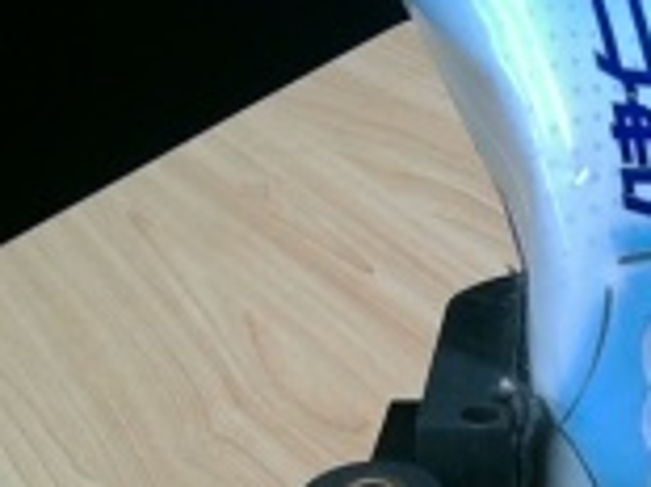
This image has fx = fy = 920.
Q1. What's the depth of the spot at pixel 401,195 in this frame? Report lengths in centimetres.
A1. 48 cm

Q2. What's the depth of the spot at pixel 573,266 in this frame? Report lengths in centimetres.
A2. 8 cm

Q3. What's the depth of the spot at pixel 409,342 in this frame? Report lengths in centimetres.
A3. 41 cm

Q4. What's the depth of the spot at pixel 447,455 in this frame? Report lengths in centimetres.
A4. 8 cm

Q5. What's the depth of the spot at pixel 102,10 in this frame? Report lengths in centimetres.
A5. 74 cm

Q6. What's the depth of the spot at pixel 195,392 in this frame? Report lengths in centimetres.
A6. 42 cm

